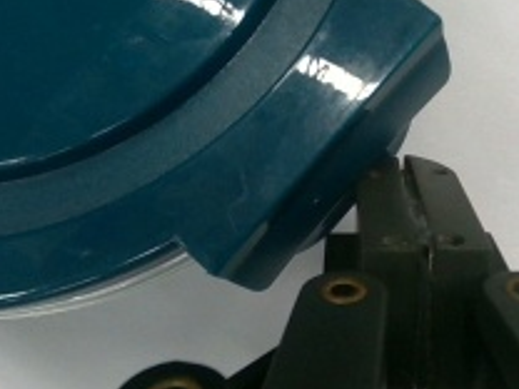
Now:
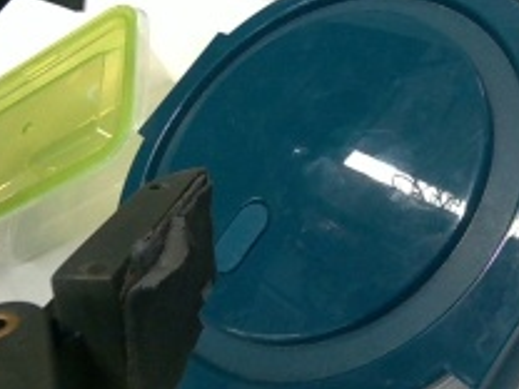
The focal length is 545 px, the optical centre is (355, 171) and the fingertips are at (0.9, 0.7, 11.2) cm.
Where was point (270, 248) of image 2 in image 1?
out of view
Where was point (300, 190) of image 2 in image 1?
out of view
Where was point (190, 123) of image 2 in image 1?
out of view
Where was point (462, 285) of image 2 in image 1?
[225, 121]
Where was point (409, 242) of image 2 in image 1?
[156, 46]
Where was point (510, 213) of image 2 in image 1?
[312, 27]
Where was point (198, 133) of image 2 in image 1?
out of view
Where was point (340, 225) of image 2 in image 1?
[50, 7]
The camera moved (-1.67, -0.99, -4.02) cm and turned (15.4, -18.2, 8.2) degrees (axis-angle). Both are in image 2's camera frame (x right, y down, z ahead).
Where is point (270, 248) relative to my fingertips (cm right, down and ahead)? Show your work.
In image 1: out of view, so can't triangulate
Estimated depth ~ 14.8 cm
Right of the camera = (x - centre x) * depth / focal length = (270 - 355) * 14.8 / 545 = -2.3 cm
Down from the camera = (y - centre y) * depth / focal length = (248 - 171) * 14.8 / 545 = 2.1 cm
From the fingertips = (right, down, depth) - fingertips = (-2.3, 2.1, 14.8) - (0.9, 0.7, 11.2) = (-3.2, 1.4, 3.6) cm
Between the fingers? no
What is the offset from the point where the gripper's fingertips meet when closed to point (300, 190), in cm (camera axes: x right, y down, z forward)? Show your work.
In image 1: out of view, so can't triangulate
Estimated depth ~ 15.3 cm
Right of the camera = (x - centre x) * depth / focal length = (300 - 355) * 15.3 / 545 = -1.5 cm
Down from the camera = (y - centre y) * depth / focal length = (190 - 171) * 15.3 / 545 = 0.5 cm
From the fingertips = (right, down, depth) - fingertips = (-1.5, 0.5, 15.3) - (0.9, 0.7, 11.2) = (-2.4, -0.2, 4.1) cm
Between the fingers? no
